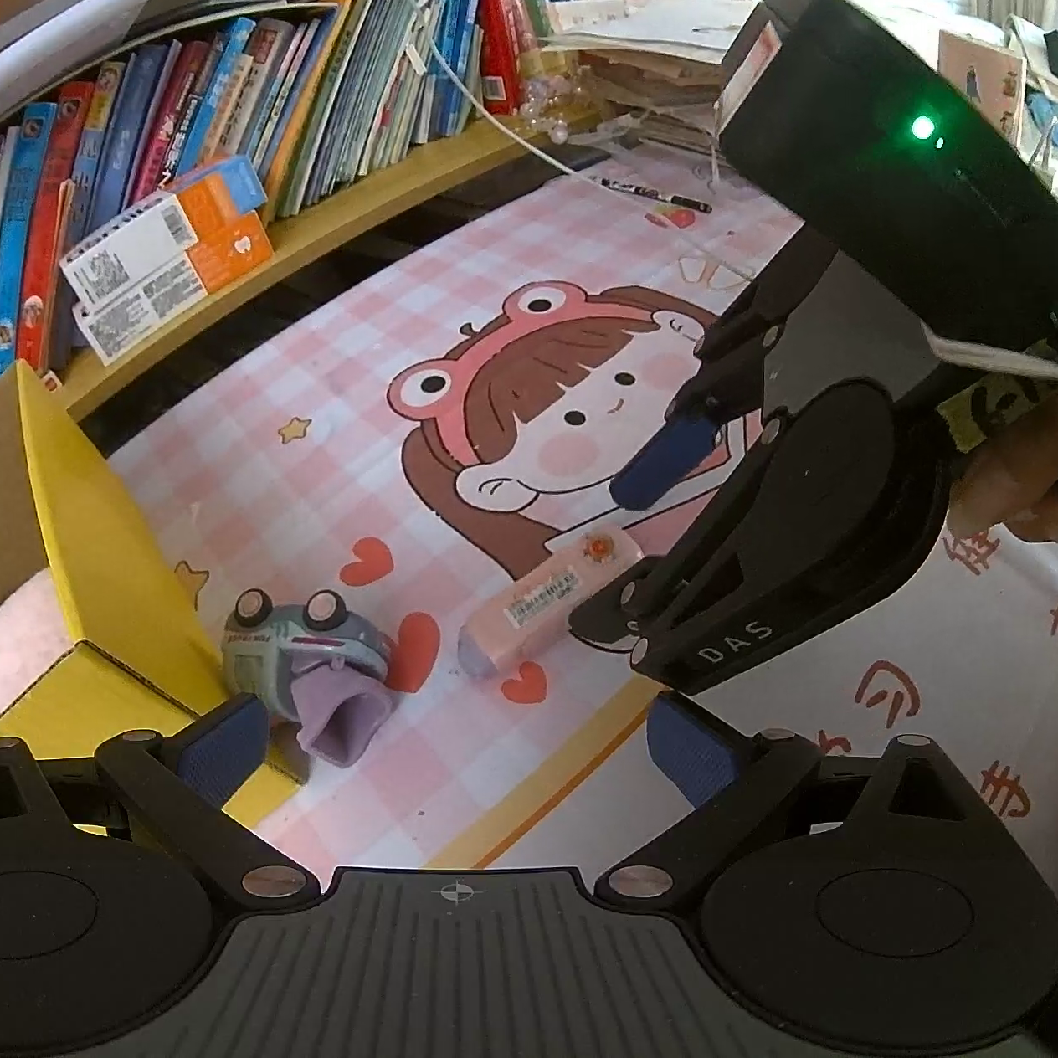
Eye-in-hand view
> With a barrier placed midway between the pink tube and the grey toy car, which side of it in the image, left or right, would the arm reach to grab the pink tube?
right
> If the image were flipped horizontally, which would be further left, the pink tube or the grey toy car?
the pink tube
